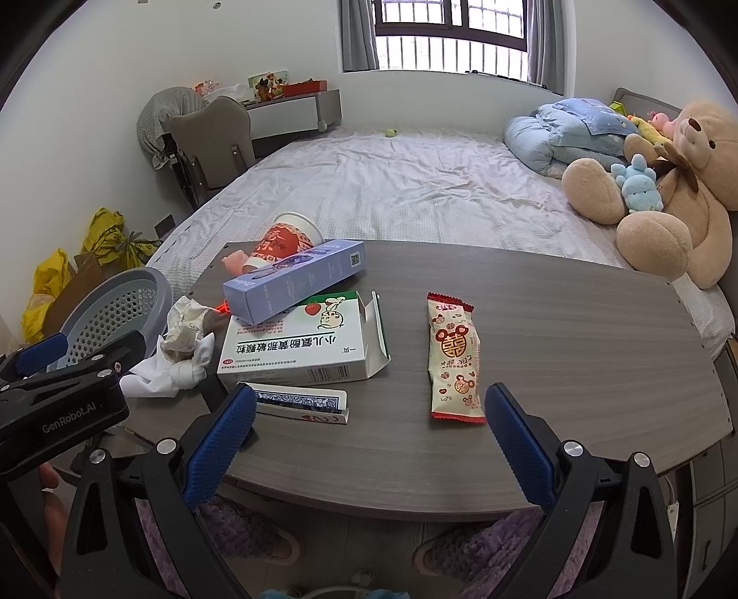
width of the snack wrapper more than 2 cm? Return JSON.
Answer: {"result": true}
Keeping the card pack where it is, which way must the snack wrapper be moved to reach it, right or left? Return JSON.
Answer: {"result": "left"}
